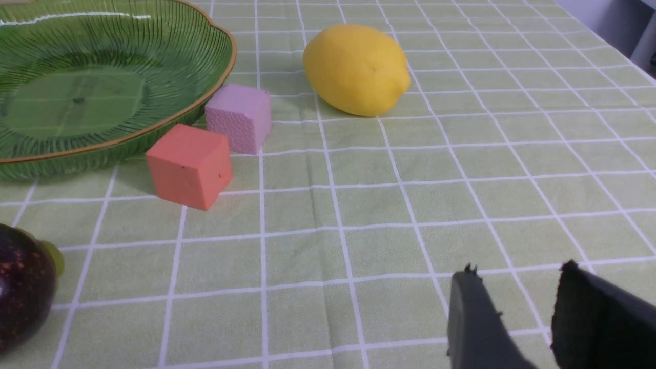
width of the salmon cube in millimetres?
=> 58
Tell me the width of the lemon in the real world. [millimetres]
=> 83
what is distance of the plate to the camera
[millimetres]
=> 419
